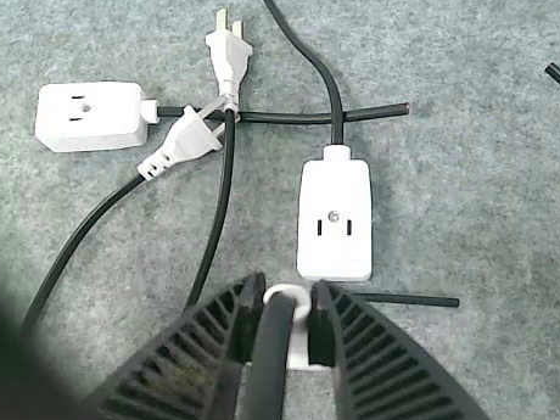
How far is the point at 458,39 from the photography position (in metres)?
0.254

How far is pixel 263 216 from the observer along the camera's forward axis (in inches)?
9.94

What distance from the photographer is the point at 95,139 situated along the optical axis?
0.890ft

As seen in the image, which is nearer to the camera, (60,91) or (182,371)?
(182,371)

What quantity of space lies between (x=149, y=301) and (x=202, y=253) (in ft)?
0.103

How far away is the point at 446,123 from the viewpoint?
243 mm

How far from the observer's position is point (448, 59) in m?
0.252

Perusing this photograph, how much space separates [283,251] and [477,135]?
101 millimetres

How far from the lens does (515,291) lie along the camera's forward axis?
0.706 feet

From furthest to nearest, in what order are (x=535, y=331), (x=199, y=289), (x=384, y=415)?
(x=199, y=289)
(x=535, y=331)
(x=384, y=415)

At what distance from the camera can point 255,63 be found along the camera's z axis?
0.279m

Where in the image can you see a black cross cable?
(307, 118)

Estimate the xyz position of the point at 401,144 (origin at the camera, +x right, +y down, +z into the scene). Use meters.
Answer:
(0.055, -0.030, 0.246)

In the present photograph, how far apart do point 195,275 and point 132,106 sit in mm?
87

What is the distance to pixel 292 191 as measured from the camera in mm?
252

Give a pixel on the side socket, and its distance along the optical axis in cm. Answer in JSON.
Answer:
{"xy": [90, 116], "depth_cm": 26.9}

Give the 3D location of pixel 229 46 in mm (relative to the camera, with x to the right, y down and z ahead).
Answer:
(-24, -79, 264)

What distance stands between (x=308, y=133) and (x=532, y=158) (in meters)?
0.101
